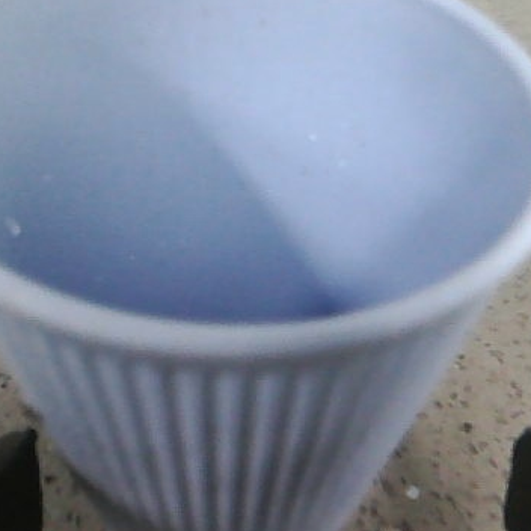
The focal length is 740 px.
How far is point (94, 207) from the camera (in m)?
0.133
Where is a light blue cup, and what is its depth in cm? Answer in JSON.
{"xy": [228, 181], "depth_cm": 14.7}
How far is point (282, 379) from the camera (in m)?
0.074
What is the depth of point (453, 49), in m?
0.113
